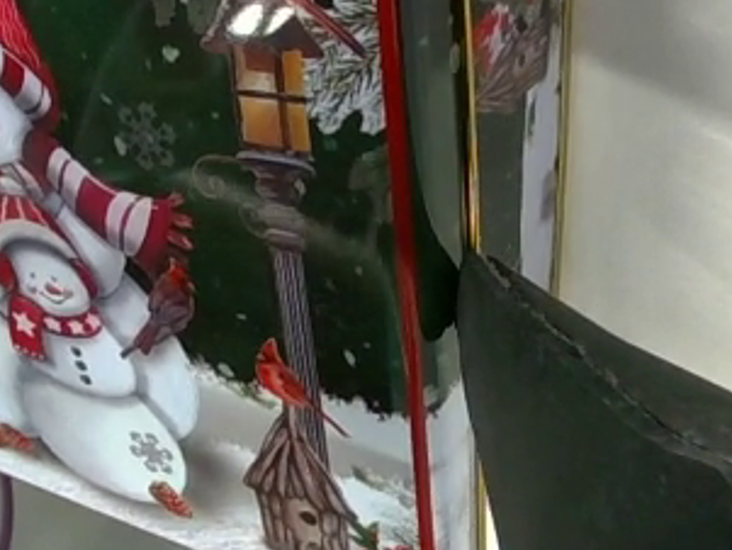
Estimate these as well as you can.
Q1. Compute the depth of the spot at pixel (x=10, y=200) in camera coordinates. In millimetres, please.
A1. 173 millimetres

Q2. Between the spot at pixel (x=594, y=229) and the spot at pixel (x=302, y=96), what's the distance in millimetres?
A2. 83 millimetres

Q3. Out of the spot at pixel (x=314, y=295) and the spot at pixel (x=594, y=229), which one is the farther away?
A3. the spot at pixel (x=594, y=229)

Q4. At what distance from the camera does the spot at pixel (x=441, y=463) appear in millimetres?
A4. 164 millimetres

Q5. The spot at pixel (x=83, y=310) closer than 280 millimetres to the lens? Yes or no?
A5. yes

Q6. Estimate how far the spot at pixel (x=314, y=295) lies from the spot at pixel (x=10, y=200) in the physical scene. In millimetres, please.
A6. 64 millimetres

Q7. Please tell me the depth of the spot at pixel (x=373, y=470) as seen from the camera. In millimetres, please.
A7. 167 millimetres

